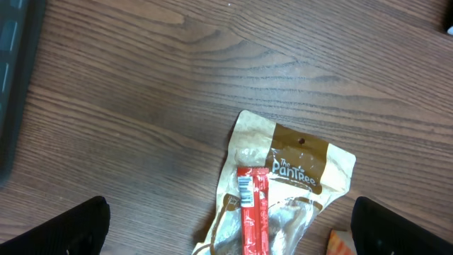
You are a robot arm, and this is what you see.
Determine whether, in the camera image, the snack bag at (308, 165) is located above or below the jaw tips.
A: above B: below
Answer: A
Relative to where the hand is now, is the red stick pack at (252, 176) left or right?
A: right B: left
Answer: A
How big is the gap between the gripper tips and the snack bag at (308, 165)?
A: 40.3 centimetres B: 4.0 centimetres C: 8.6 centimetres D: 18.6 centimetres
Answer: D
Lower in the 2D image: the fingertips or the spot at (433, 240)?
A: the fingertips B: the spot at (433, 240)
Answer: B
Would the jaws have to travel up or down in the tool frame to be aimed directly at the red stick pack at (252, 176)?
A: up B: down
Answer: B
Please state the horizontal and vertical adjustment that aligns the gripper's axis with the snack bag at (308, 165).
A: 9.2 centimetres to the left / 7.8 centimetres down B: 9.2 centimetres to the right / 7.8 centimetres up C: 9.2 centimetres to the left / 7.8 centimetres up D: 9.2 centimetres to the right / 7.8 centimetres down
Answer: D
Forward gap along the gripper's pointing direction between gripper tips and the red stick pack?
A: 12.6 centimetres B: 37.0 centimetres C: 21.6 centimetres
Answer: A
